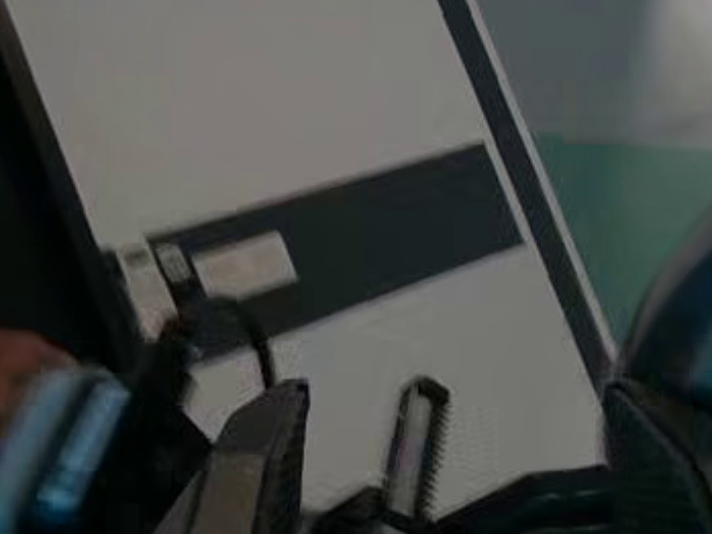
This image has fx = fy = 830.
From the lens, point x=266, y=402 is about 10.1 centimetres away.
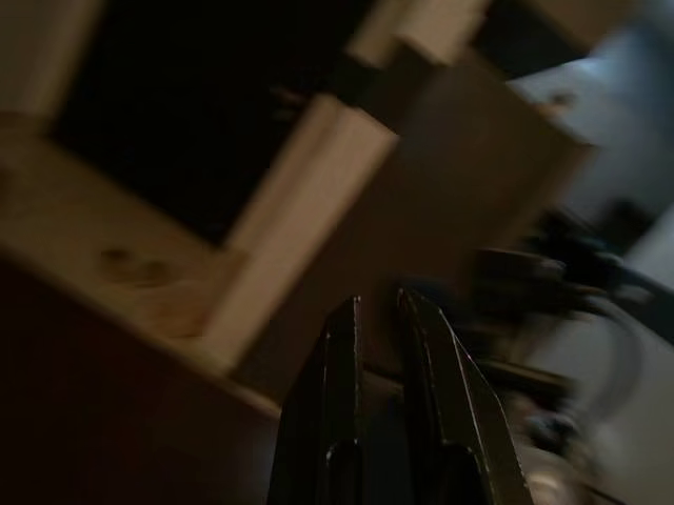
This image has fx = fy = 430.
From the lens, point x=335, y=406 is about 7.5 centimetres away.
